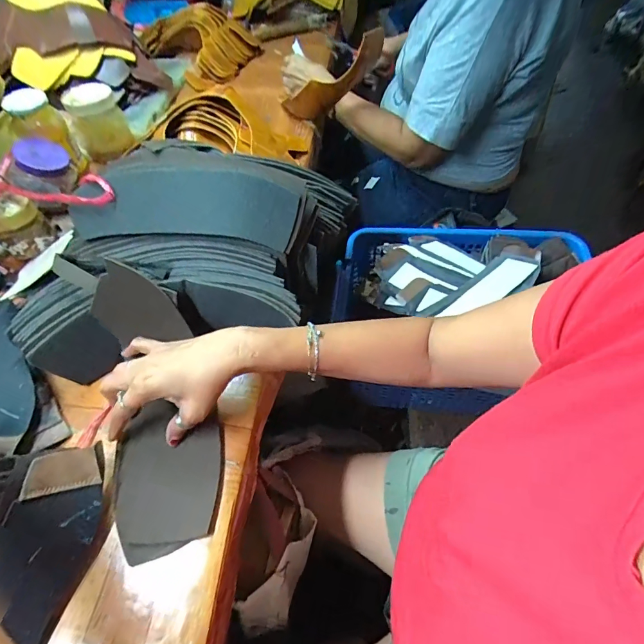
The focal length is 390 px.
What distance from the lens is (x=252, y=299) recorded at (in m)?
0.432

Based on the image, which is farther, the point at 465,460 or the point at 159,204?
the point at 159,204

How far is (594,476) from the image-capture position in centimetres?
21.0

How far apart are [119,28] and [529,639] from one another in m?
1.089

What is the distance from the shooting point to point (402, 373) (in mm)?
417

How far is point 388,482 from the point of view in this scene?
0.575 meters

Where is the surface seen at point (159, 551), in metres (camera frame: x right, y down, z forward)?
(-0.148, 0.210, 0.361)

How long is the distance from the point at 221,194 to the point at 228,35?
71.7cm

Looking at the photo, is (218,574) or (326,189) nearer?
(218,574)

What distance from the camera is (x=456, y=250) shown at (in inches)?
26.37

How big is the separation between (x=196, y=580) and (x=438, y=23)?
77.8 centimetres

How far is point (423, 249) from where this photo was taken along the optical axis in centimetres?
67.5

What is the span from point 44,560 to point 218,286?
283mm

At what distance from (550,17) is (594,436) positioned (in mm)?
668

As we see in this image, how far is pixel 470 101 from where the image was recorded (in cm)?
61.8

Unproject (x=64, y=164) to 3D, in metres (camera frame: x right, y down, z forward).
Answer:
(-0.397, -0.243, 0.609)

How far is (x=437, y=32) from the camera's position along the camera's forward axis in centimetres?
59.5

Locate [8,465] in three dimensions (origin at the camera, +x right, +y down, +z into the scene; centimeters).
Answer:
(-27.8, 12.7, 34.9)

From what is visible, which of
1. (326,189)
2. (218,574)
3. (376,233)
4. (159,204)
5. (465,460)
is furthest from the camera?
(376,233)

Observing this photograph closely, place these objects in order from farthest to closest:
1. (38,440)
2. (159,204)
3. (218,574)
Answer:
1. (159,204)
2. (38,440)
3. (218,574)

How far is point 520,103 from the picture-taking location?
2.213 feet

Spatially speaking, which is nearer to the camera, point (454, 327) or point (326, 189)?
point (454, 327)

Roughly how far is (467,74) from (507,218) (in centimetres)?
82.7
